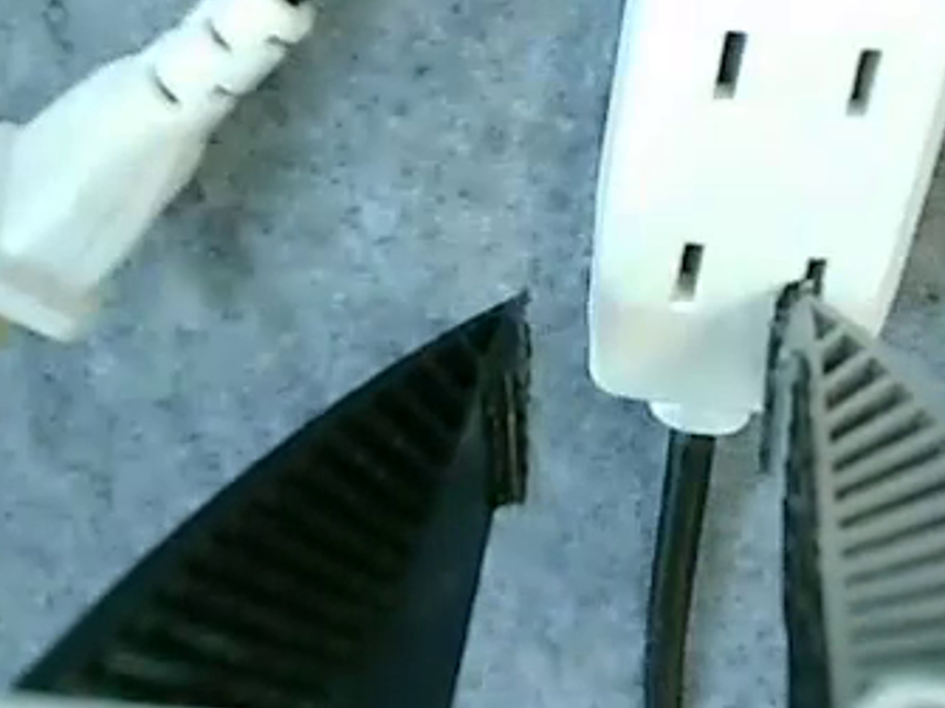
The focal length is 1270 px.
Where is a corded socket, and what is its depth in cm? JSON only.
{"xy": [794, 46], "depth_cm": 13.5}
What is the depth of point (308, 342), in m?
0.172
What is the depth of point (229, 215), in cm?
16.6
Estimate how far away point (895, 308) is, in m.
0.163
